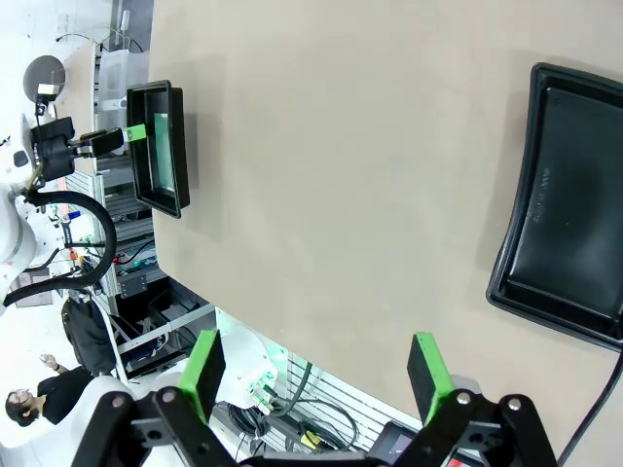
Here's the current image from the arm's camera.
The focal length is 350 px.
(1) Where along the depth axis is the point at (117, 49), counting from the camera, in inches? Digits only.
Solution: 93.1
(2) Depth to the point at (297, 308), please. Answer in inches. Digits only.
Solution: 17.4
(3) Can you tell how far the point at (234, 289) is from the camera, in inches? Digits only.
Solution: 20.5
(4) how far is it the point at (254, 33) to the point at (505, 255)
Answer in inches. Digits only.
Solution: 14.5
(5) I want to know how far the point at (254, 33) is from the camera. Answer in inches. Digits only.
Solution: 14.5
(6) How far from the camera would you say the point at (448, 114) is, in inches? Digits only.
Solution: 10.4
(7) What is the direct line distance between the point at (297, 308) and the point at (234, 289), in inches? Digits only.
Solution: 5.1
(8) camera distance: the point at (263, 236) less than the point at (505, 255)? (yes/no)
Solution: No
